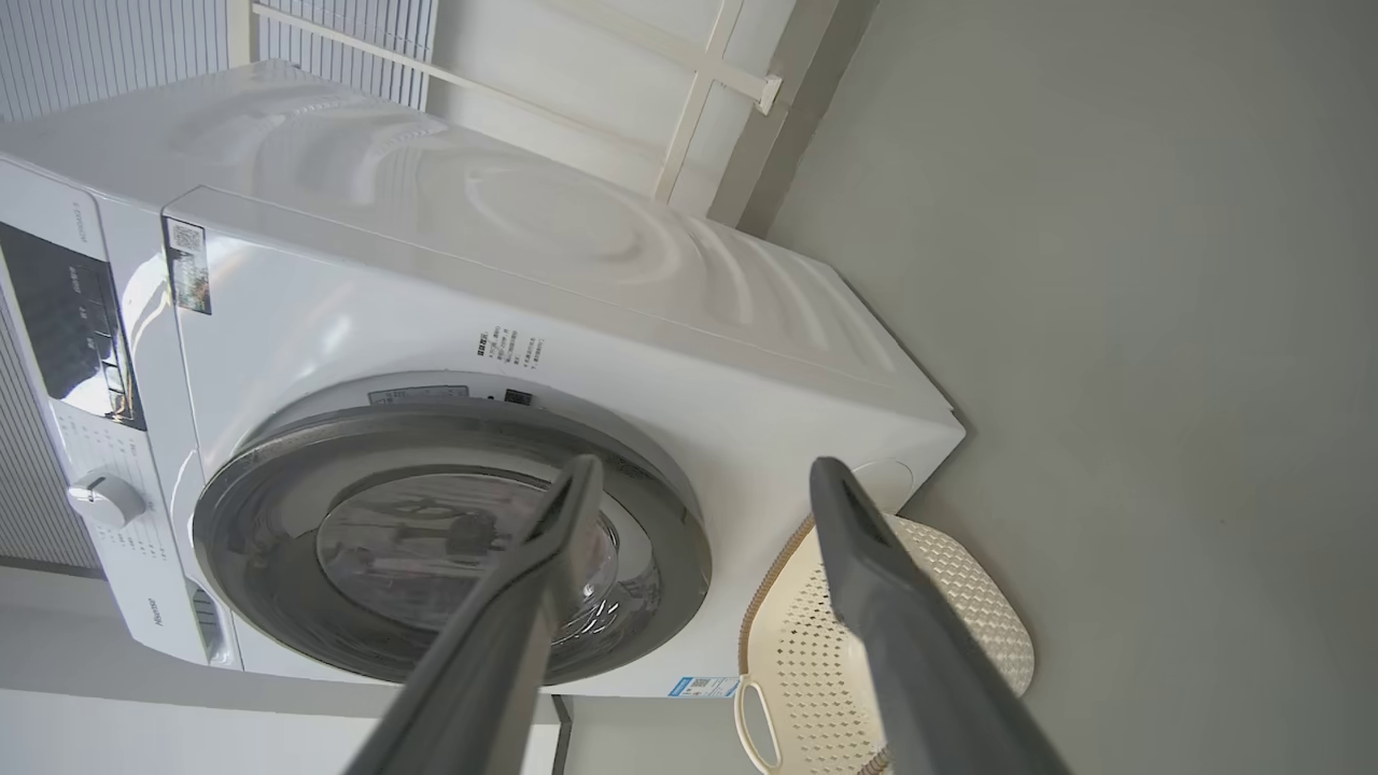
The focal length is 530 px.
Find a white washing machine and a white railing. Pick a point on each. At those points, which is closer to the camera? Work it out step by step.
White washing machine: at (351, 313), depth ≈ 36.7 cm
White railing: at (701, 57), depth ≈ 98.1 cm
Depths: 36.7 < 98.1
Answer: white washing machine
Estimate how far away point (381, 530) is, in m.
0.495
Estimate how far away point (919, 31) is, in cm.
75.7
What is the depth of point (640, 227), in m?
0.607
